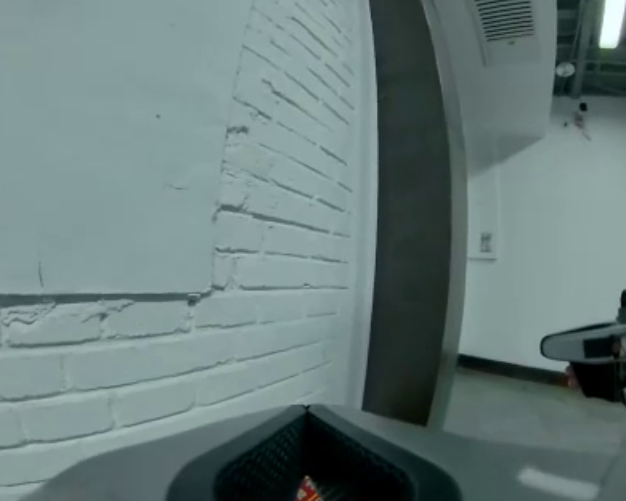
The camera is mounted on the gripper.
Range to the surface at [466, 106]?
It's 86 in away.

closest to cam between the surface at [85, 246] and the surface at [495, 174]?
That would be the surface at [85, 246].

Report the depth difference of the surface at [291, 137] with respect to the surface at [167, 135].
About 7 in.

Which is further into the scene, the surface at [456, 108] or the surface at [262, 140]?
The surface at [456, 108] is the farther one.

What is the distance between the surface at [262, 140] and the surface at [466, 106], measured point to point?
Best guess: 110 in.

